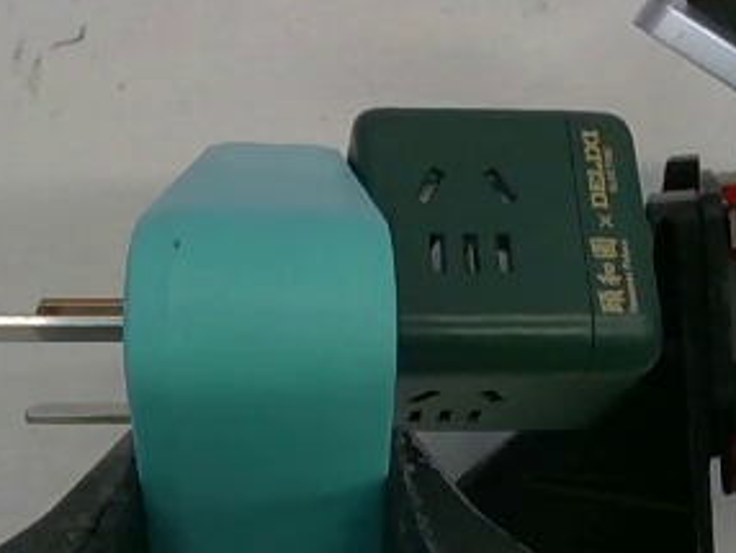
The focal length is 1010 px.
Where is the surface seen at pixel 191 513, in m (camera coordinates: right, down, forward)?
(-0.022, 0.029, 0.123)

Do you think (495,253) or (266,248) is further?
(495,253)

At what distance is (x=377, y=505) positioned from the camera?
4.98 inches

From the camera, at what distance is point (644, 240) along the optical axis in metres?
0.194

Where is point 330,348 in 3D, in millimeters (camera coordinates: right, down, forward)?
(-4, 8, 117)

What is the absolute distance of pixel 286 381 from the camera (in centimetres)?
11.7

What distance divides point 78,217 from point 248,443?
10.21 inches

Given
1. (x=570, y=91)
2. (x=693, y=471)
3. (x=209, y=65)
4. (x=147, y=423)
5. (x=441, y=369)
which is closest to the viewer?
(x=147, y=423)

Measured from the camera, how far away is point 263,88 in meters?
0.392

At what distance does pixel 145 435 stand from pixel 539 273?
0.092 meters

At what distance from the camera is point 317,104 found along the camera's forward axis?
39.4 centimetres

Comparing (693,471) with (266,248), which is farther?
(693,471)

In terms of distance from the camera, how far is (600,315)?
187 millimetres

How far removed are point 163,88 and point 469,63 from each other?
0.126 meters

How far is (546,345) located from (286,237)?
7.8cm

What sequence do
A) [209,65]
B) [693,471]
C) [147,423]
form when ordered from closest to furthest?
[147,423] → [693,471] → [209,65]

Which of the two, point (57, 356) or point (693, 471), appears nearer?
point (693, 471)

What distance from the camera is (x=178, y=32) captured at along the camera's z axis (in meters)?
0.391

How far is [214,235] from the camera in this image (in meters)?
0.120

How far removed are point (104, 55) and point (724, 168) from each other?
259mm

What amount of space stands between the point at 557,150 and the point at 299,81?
0.213 meters

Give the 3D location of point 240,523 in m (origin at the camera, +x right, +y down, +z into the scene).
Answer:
(-0.016, 0.031, 0.125)

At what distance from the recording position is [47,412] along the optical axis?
330mm
